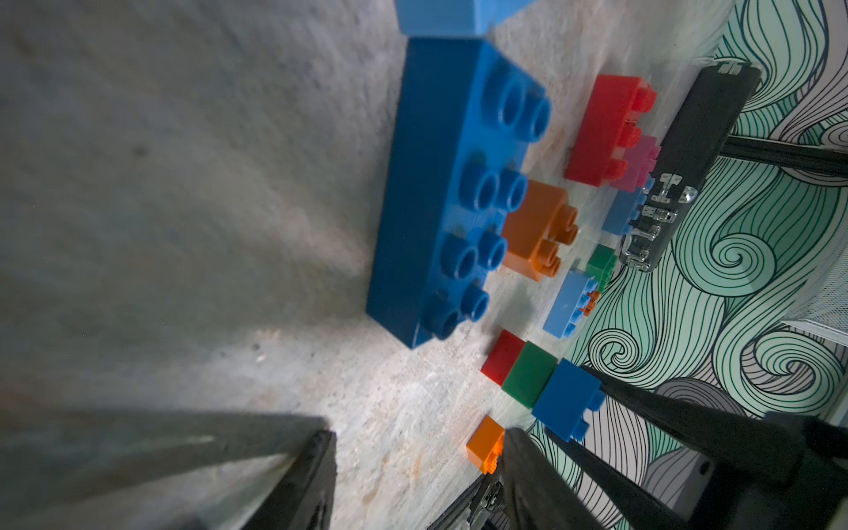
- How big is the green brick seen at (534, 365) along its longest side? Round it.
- Roughly 3cm
